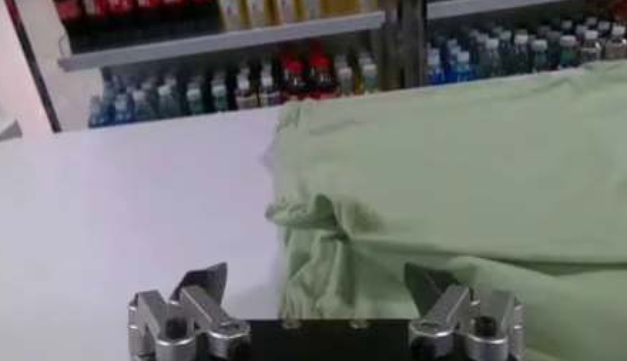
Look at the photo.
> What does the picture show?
A robot's two metal gripper fingers are in front of a light green cloth on a white surface, with shelves of bottled drinks behind.
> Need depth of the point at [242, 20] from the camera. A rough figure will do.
Roughly 1239 millimetres.
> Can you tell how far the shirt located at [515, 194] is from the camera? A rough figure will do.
Around 321 millimetres.
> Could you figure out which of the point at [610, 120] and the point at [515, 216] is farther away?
My answer is the point at [610, 120].
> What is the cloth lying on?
a white tabletop
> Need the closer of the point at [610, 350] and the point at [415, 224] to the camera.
The point at [610, 350] is nearer.
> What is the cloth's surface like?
wrinkled, with folds
